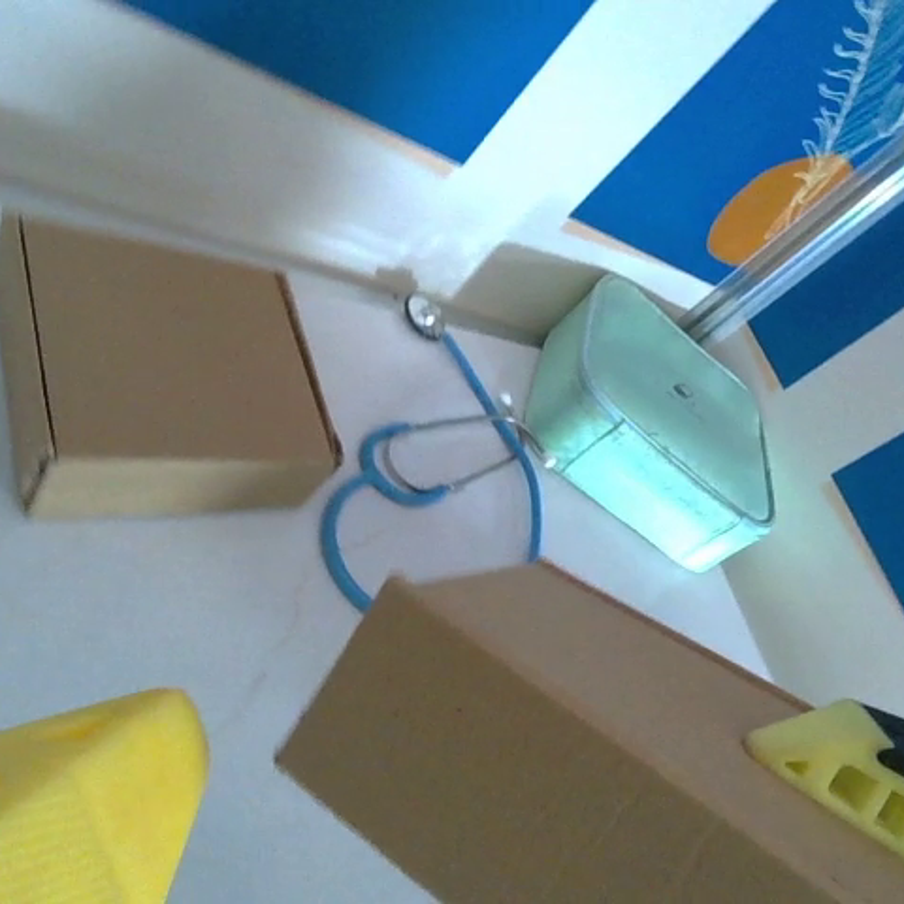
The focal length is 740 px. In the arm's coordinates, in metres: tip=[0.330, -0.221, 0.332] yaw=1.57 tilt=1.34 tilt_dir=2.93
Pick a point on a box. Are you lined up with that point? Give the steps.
Box: at (164, 394)
Going straight down, the gripper lands: below the image
Offset right in the image ≈ -0.057 m
Offset up in the image ≈ 0.258 m
Image right, in the arm's axes = (cos(yaw), sin(yaw)) = (cos(1.57), sin(1.57)) = (0.001, 1.000)
Image up, in the arm's axes = (-sin(yaw), cos(yaw)) = (-1.000, 0.001)
Move = offset right × image right + offset up × image up = -0.057 × (0.001, 1.000) + 0.258 × (-1.000, 0.001) = (-0.258, -0.057) m
Target = tip + move = (0.330, -0.221) + (-0.258, -0.057) = (0.072, -0.278) m
Distance to move = √((-0.258)² + (-0.057)²) = 0.264 m
Lined up (within 0.02 m)? 0.264 ≥ 0.02, so no
